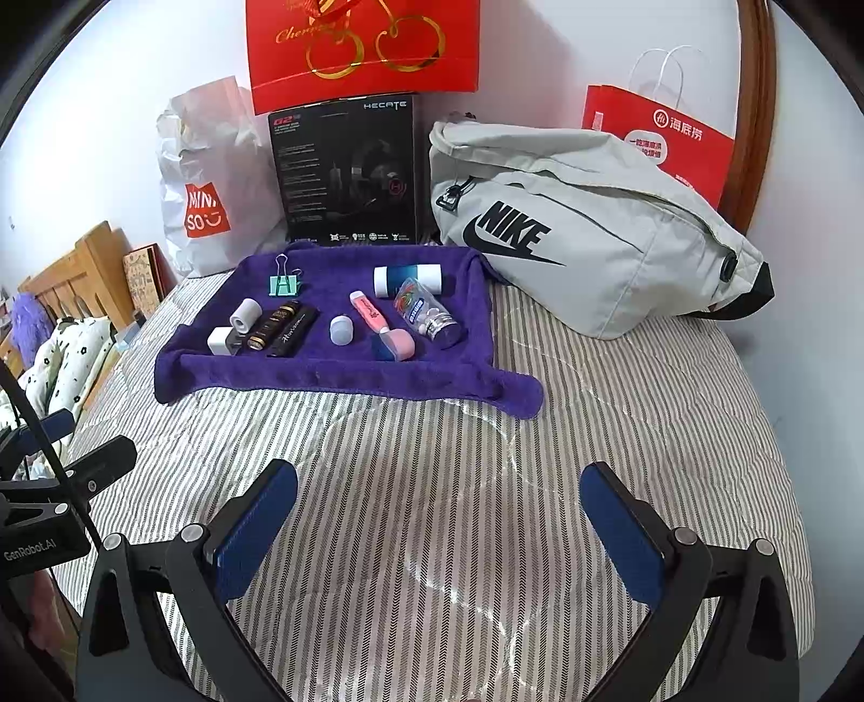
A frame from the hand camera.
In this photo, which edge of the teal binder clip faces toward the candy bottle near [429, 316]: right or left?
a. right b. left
a

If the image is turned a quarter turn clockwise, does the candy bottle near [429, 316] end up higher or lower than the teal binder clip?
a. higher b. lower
b

